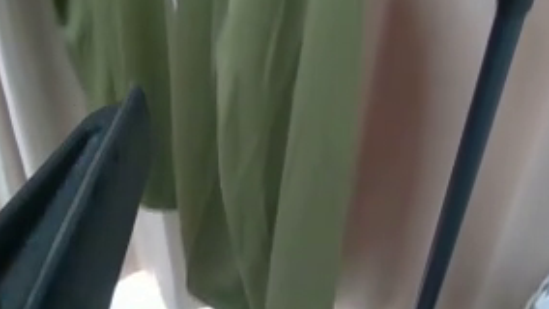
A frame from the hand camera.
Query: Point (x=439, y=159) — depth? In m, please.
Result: 0.805
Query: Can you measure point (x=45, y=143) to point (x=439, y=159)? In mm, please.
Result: 534
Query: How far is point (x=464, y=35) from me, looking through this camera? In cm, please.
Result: 67.8
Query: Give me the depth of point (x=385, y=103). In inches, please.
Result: 29.7
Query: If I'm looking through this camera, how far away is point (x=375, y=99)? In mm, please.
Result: 754
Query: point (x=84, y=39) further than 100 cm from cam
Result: Nope.
